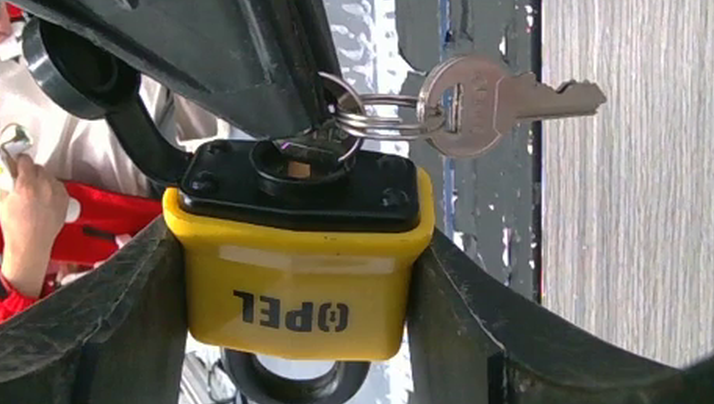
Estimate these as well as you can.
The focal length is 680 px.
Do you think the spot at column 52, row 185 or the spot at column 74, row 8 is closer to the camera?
the spot at column 74, row 8
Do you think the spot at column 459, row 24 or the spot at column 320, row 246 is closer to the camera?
the spot at column 320, row 246
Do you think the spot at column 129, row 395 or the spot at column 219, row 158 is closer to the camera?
the spot at column 129, row 395
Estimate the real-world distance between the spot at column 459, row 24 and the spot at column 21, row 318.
28.8 cm
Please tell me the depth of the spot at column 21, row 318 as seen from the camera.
8.6 cm
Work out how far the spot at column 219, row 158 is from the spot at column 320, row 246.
2.6 cm
